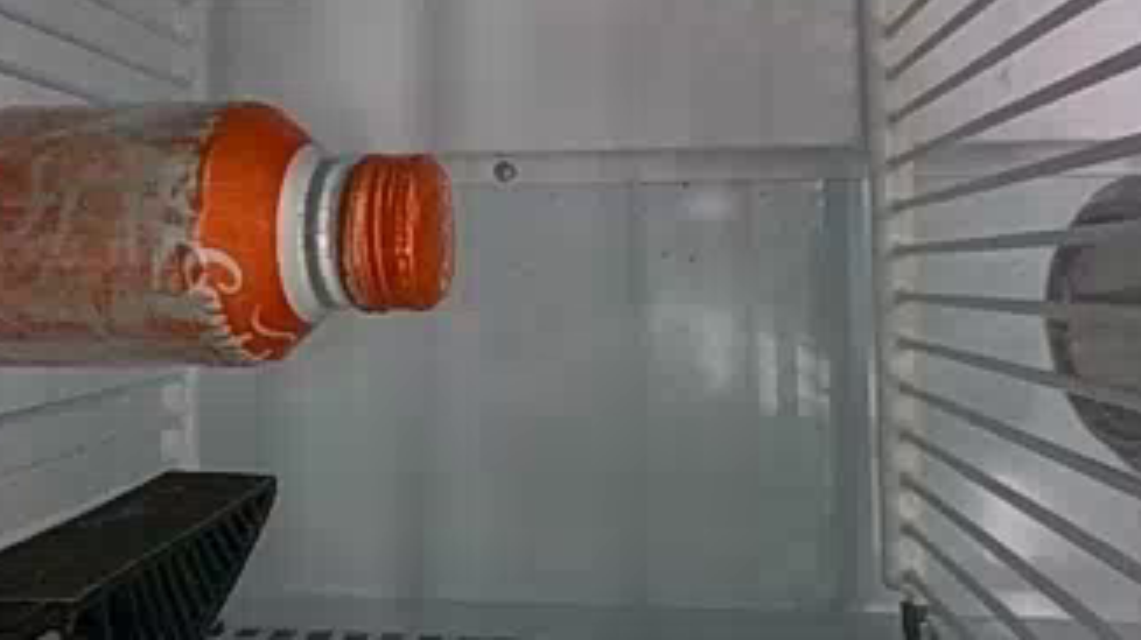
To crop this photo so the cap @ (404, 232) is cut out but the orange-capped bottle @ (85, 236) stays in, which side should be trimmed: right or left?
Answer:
right
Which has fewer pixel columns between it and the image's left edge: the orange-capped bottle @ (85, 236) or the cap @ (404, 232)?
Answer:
the orange-capped bottle
